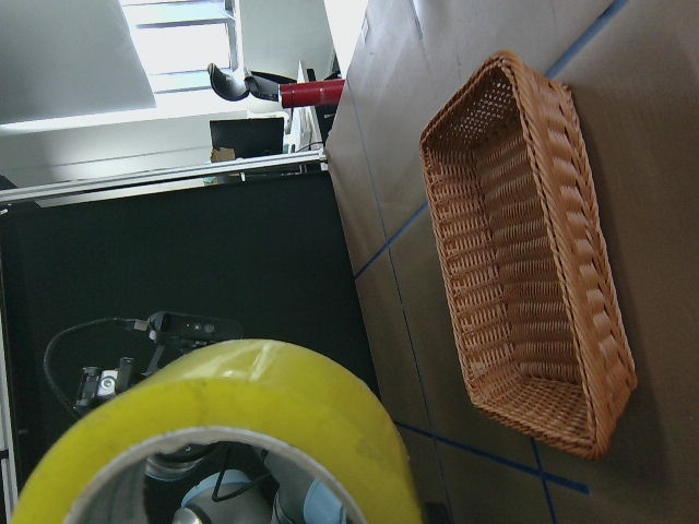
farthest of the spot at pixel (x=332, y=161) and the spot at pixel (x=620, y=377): The spot at pixel (x=332, y=161)
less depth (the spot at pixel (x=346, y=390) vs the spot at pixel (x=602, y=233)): The spot at pixel (x=346, y=390)
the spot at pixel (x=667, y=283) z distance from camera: 37 cm
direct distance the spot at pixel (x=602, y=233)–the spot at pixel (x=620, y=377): 12 cm
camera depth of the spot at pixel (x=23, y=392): 125 cm
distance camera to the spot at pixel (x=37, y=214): 135 cm
